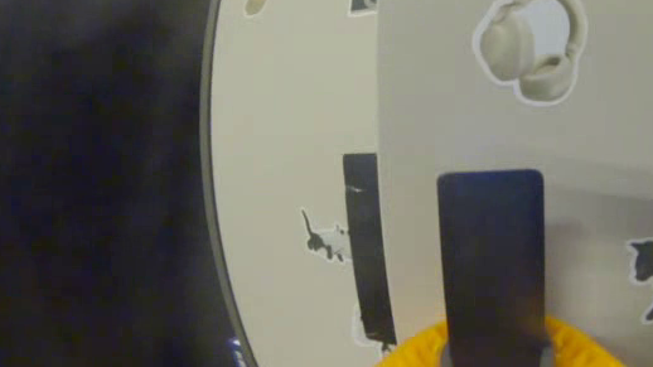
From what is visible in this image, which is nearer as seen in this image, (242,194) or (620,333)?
(620,333)

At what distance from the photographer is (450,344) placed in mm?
119

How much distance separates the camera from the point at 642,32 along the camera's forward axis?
0.367ft

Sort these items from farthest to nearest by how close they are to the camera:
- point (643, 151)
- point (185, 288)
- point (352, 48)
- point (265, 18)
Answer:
1. point (185, 288)
2. point (265, 18)
3. point (352, 48)
4. point (643, 151)

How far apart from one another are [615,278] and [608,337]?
0.112 ft

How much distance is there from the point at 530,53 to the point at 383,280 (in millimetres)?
175

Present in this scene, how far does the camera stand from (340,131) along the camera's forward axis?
0.980 feet

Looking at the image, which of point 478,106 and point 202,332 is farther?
point 202,332

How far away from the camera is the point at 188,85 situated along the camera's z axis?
876 millimetres

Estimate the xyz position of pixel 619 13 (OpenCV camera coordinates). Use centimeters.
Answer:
(10.9, -7.8, 11.4)

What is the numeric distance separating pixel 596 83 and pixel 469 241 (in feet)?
0.284

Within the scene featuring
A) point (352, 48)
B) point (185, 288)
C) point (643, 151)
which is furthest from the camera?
point (185, 288)

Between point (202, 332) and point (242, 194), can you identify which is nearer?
point (242, 194)

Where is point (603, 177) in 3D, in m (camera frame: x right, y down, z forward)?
(0.104, -0.001, 0.127)

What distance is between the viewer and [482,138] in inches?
5.56

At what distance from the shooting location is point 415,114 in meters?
0.151

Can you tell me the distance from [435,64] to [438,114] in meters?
0.022

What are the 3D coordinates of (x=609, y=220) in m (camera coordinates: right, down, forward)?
(0.108, 0.019, 0.128)

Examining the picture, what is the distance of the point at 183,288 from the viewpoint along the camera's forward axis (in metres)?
0.834

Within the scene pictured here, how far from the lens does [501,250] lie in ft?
0.362

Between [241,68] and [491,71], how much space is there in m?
0.275

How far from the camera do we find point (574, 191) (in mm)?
132

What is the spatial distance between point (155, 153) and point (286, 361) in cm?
59.9
